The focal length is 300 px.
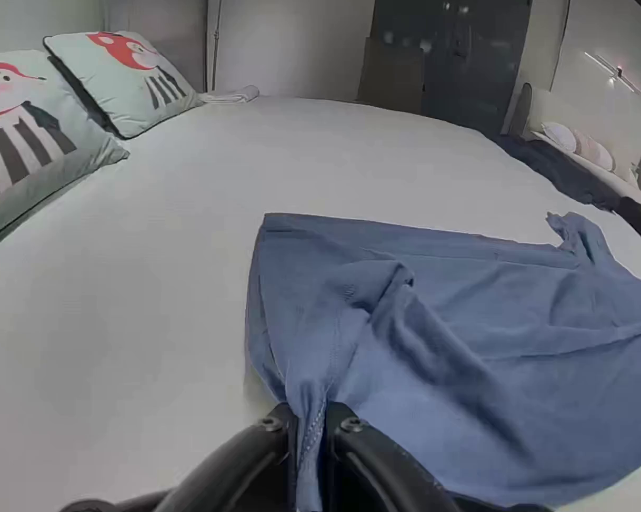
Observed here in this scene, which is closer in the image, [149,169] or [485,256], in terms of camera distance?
[485,256]

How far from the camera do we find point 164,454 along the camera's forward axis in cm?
13.1

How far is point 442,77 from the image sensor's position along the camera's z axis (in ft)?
7.494

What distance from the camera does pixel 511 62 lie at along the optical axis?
209.5 cm

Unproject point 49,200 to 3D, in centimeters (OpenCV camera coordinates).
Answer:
(-41.9, -10.0, 33.8)

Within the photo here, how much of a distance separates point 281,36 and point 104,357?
8.740ft

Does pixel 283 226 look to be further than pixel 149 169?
No

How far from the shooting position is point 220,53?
2076 mm

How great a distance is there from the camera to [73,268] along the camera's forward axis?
0.238 m

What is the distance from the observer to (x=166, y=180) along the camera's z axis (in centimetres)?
40.2

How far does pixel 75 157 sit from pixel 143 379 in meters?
0.418

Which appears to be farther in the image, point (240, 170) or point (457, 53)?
point (457, 53)

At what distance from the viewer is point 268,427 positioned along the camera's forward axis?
83 millimetres

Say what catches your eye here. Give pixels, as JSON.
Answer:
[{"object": "T-shirt", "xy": [487, 360]}]

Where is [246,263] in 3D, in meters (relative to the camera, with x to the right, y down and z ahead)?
(-0.068, 0.006, 0.270)

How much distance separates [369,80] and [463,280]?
1675 millimetres

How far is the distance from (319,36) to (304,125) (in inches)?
80.28

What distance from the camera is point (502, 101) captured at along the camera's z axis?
92.71 inches
